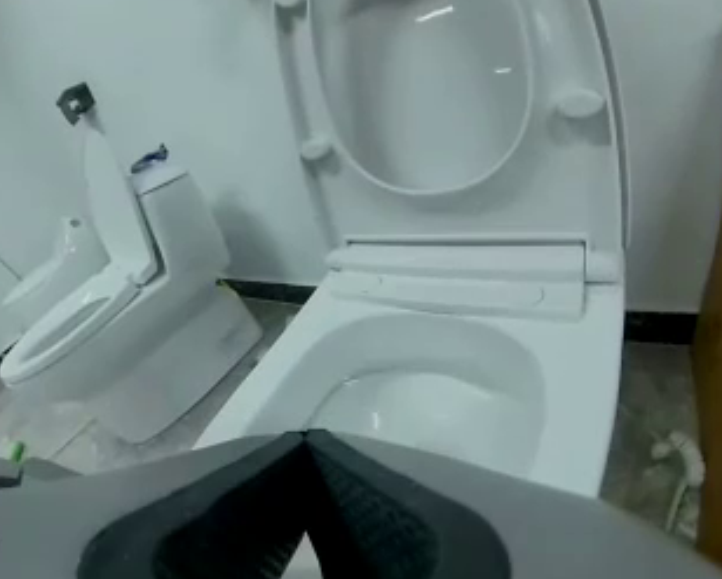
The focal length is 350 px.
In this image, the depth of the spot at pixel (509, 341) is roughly 0.354 metres.
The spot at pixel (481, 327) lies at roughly 0.380 metres from the camera.
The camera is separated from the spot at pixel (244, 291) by 1.414 metres.
